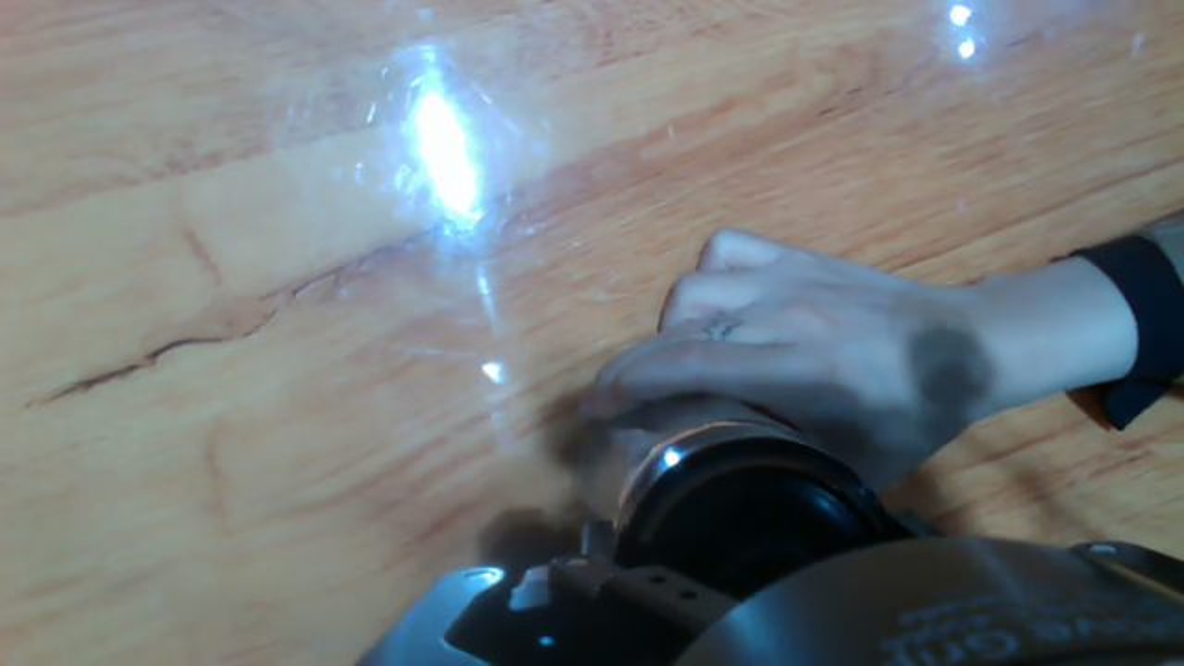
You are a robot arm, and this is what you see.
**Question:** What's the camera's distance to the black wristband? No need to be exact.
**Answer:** 27 cm, roughly.

